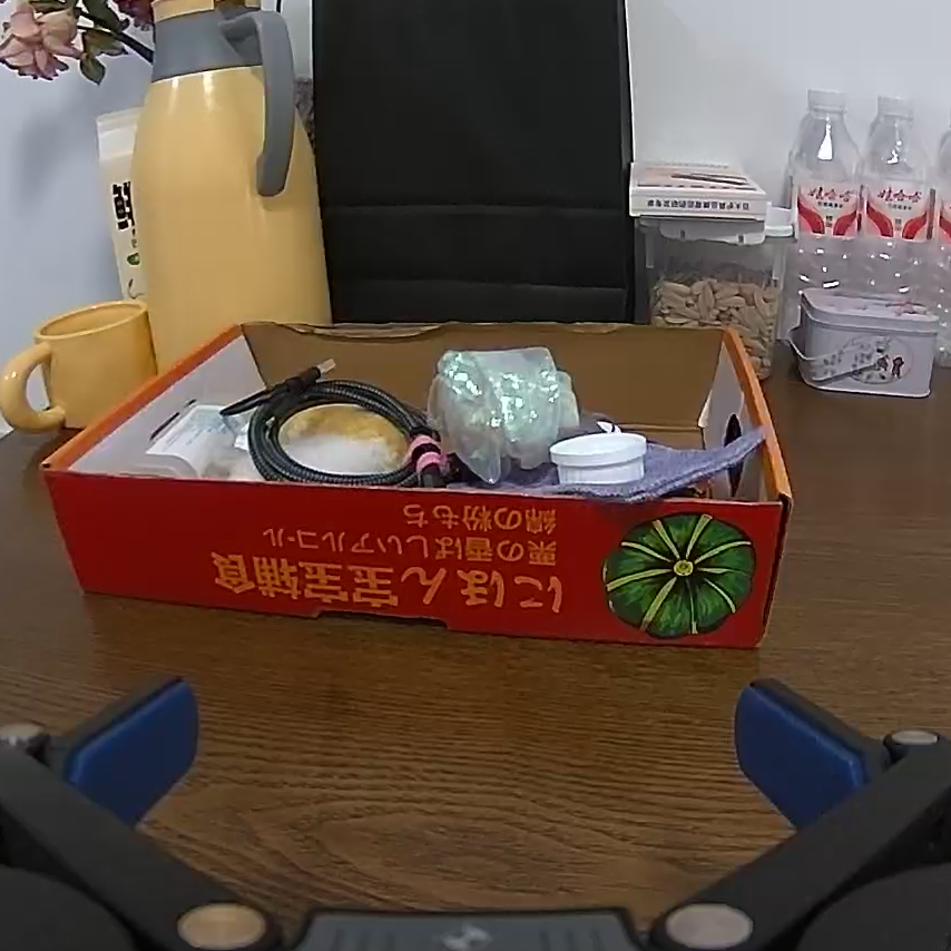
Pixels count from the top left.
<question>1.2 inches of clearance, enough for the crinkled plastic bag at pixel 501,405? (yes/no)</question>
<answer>No.</answer>
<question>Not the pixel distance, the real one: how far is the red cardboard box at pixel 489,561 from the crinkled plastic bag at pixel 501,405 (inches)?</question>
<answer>2.8 inches.</answer>
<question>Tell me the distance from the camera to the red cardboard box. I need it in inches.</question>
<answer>12.7 inches.</answer>
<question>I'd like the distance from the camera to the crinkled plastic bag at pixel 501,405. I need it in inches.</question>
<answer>13.9 inches.</answer>
